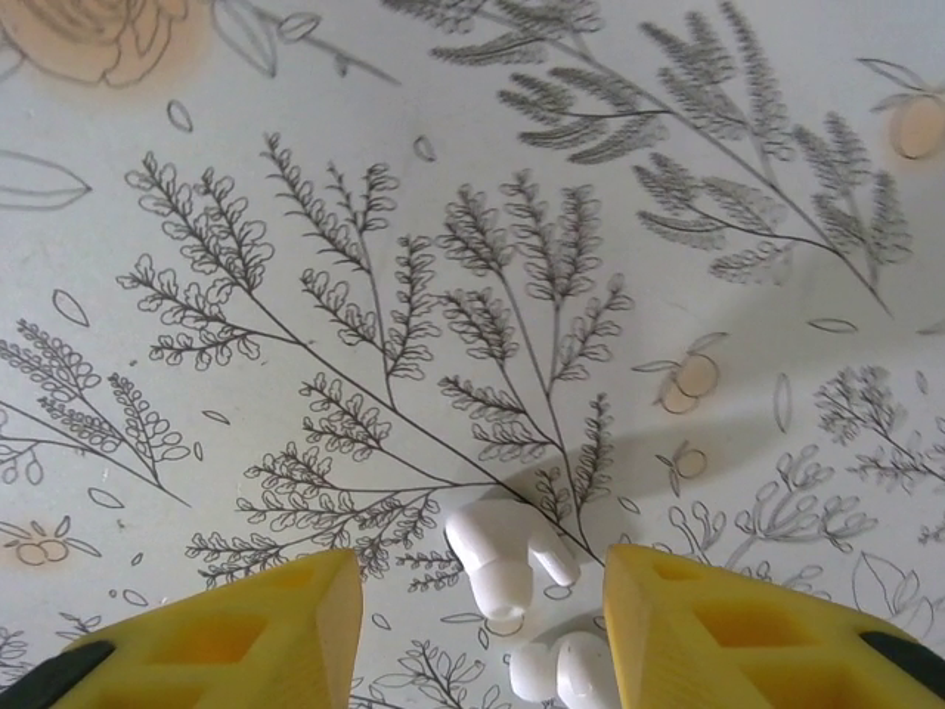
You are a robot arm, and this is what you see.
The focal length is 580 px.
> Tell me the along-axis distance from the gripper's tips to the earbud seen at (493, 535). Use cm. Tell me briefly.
Approx. 2.0 centimetres.
